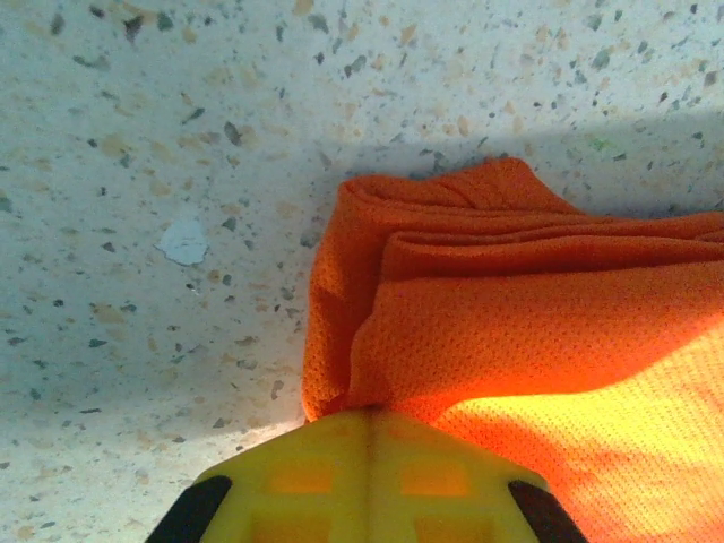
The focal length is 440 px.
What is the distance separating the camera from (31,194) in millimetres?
64

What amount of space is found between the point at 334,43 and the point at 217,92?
19 mm

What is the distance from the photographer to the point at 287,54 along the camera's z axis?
66mm

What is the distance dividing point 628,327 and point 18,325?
0.344 ft

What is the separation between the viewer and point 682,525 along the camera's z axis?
135 mm

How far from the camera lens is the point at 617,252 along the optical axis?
8.4 cm

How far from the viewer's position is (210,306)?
8.0cm

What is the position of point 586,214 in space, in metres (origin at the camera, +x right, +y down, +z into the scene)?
(0.049, -0.012, 0.096)

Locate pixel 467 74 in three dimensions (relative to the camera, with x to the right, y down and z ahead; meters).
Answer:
(0.018, -0.034, 0.075)

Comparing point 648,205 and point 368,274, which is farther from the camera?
point 648,205

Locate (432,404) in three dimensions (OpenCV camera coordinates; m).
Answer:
(0.014, 0.027, 0.089)

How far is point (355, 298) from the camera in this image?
8.0cm

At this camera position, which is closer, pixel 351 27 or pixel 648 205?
pixel 351 27

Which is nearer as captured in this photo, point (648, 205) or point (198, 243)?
point (198, 243)

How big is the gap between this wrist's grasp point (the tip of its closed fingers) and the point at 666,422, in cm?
7.9

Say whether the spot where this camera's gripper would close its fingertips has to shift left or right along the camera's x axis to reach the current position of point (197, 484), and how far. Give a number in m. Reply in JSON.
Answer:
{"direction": "left", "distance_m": 0.025}

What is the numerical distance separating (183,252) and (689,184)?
11.1 cm

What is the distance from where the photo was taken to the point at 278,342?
0.286ft

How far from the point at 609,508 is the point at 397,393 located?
91 millimetres

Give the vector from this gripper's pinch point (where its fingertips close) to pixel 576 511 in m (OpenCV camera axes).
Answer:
(0.059, 0.034, 0.029)

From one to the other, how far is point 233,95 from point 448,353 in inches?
2.16

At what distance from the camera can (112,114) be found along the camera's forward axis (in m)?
0.063

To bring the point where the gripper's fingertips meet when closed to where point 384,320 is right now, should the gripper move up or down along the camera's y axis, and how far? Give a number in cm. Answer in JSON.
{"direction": "up", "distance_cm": 2.6}

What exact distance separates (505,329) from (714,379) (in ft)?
0.232

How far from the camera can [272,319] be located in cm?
8.5
